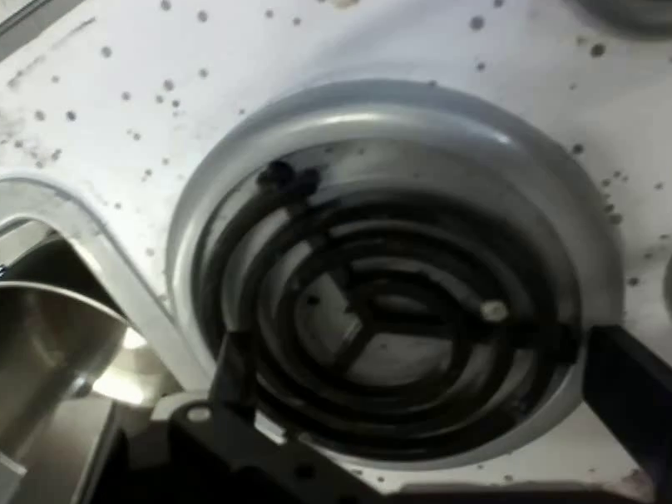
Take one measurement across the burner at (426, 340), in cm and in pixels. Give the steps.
Actual span ≈ 10.5 cm
Endpoints: (215, 243), (544, 395)
Span in pixels = √((544 - 215)² + (395 - 243)²) = 362 px
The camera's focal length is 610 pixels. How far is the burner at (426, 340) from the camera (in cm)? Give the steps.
Distance = focal length × actual span / span in pixels = 610 × 10.5 / 362 = 17.7 cm
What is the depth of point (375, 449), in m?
0.202
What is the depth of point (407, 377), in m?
0.196
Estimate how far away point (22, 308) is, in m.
0.285
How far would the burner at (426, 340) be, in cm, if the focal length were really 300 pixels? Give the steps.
Distance = focal length × actual span / span in pixels = 300 × 10.5 / 362 = 8.7 cm
